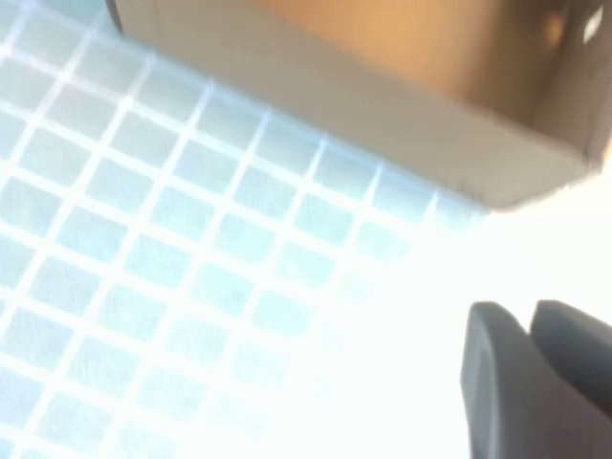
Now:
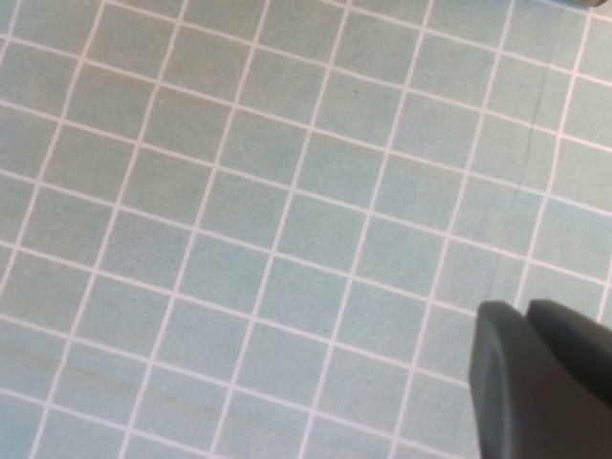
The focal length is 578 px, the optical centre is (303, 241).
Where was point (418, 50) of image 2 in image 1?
[357, 226]
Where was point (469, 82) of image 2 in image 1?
[395, 257]
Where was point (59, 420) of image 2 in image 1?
out of view
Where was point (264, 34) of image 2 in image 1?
[233, 199]
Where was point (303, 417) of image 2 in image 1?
out of view
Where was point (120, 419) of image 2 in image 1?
out of view
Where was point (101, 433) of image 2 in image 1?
out of view
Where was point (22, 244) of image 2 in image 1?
out of view
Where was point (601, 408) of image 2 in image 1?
on the gripper
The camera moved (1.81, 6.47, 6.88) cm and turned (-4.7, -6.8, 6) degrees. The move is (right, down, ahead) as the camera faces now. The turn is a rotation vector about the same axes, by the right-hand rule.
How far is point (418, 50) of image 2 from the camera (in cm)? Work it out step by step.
In image 1: (357, 226)
Lens distortion: small
Without the rotation = (357, 226) rotated by (4.7, 6.8, -6) degrees = (423, 168)
Shift in y = 168 - 50 = 118 px
Pixels from centre = 168 - 241 = -73 px
Depth = (focal length × move down - pixels from centre × move ahead) / shift = (578 × 6.47 - (-73) × 6.88) / 118 = (3739.66 - (-502.24)) / 118 = 4241.9 / 118 = 35.9 cm
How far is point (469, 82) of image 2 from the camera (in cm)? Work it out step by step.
In image 1: (395, 257)
Lens distortion: small
Without the rotation = (395, 257) rotated by (4.7, 6.8, -6) degrees = (466, 196)
Shift in y = 196 - 82 = 114 px
Pixels from centre = 196 - 241 = -45 px
Depth = (focal length × move down - pixels from centre × move ahead) / shift = (578 × 6.47 - (-45) × 6.88) / 114 = (3739.66 - (-309.6)) / 114 = 4049.26 / 114 = 35.5 cm
